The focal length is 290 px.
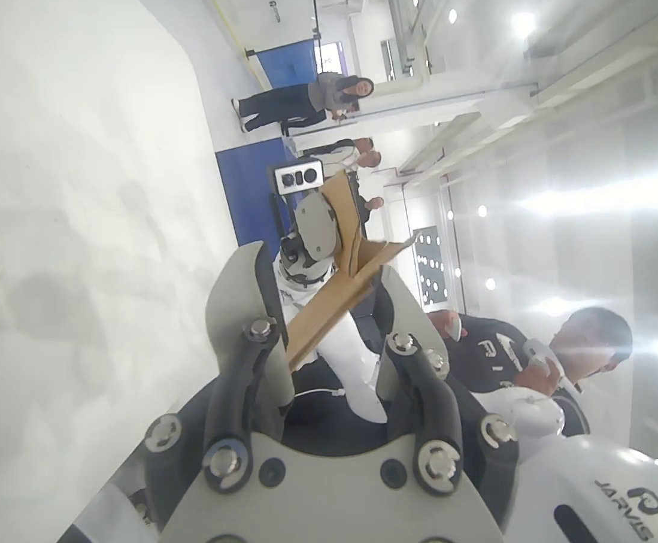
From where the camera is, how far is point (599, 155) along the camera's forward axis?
396.2cm

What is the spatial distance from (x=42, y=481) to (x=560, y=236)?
6245 millimetres

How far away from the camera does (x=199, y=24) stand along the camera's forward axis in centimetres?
257.7

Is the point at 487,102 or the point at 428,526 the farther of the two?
the point at 487,102

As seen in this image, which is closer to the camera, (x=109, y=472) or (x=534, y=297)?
(x=109, y=472)

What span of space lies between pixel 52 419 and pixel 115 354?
0.270ft

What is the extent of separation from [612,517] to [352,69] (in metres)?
7.37

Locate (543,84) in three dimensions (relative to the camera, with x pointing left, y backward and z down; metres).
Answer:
(-3.517, -4.394, -3.063)

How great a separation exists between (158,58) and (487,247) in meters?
6.92

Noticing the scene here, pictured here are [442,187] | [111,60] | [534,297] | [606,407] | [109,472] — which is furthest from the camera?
[442,187]

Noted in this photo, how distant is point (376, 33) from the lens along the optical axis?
5.80 metres

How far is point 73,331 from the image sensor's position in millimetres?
240

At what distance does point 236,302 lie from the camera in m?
0.10

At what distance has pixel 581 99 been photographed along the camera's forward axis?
13.304 ft

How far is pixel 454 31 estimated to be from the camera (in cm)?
518.7

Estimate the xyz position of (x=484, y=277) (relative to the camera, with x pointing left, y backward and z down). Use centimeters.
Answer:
(-358.9, -648.9, 13.7)

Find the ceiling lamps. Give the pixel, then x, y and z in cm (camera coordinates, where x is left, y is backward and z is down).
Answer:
[610, 200], at (-414.2, -390.3, -104.3)

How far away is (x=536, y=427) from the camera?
1.476 ft
